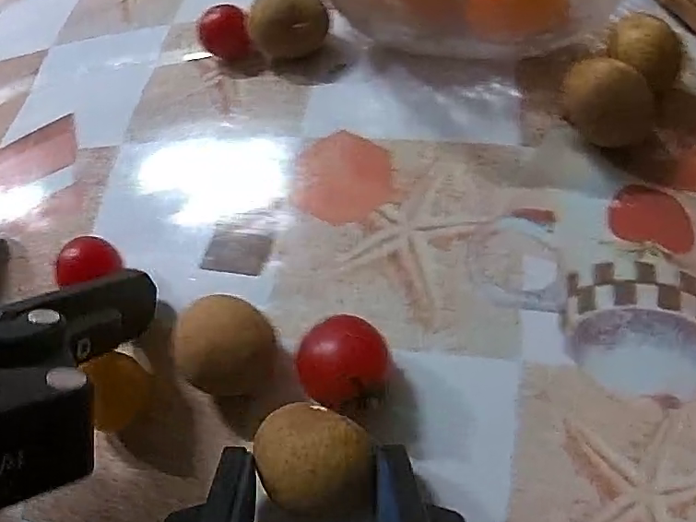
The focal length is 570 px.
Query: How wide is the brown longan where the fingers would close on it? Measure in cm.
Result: 2.6 cm
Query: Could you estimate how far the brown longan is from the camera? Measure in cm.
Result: 12.8 cm
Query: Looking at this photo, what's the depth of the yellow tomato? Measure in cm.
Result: 14.0 cm
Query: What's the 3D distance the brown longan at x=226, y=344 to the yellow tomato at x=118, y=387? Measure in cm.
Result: 3.5 cm
